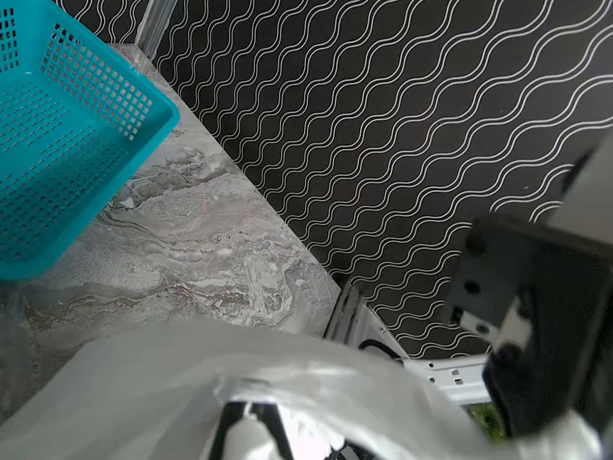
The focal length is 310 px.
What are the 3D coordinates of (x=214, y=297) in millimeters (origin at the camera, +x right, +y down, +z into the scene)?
(-148, 100, 470)

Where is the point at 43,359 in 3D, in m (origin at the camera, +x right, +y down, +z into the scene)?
(-0.271, 0.125, 0.276)

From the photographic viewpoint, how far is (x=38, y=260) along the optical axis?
0.232 meters

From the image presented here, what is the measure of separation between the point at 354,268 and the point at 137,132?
525mm

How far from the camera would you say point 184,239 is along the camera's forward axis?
1.580 feet

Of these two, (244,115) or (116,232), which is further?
(244,115)

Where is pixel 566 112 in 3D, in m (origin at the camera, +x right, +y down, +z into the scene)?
(0.371, -0.162, 0.521)

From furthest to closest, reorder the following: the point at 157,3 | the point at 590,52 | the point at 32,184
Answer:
1. the point at 157,3
2. the point at 590,52
3. the point at 32,184

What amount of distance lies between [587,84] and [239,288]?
0.576 meters

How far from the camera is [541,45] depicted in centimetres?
49.7

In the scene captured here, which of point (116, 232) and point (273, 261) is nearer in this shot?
point (116, 232)

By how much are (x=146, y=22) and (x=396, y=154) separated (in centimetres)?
62.2

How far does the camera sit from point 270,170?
716 millimetres

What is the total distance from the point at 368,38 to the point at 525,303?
537 millimetres

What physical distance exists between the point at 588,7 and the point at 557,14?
3.0cm

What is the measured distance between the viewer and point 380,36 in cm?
55.0

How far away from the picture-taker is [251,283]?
0.542 meters

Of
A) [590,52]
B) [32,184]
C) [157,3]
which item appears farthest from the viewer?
[157,3]

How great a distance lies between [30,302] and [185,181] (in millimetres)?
310

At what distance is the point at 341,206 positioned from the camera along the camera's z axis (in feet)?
2.270

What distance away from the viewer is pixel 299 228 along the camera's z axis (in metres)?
0.748

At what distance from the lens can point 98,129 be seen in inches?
17.99

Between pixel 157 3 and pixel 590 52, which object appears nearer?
pixel 590 52
